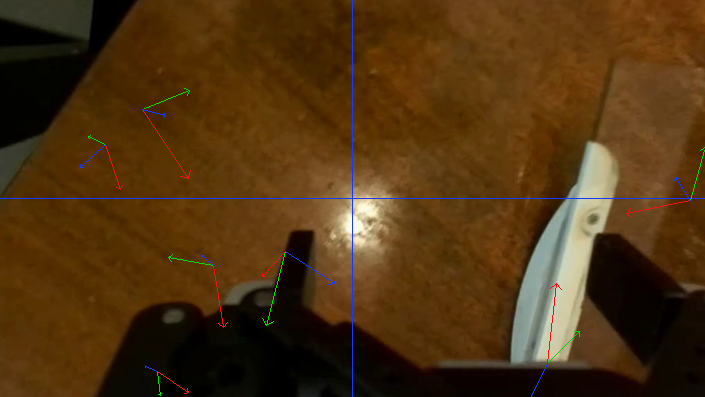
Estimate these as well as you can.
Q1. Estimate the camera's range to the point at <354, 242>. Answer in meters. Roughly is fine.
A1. 0.28m

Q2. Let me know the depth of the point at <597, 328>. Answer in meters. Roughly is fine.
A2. 0.30m

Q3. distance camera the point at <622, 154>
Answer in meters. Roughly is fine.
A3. 0.27m

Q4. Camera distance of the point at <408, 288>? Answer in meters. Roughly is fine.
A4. 0.29m

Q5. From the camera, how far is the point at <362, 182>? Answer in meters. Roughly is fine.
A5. 0.27m

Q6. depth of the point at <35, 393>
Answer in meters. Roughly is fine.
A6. 0.32m

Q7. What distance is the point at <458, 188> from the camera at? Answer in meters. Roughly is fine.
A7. 0.27m

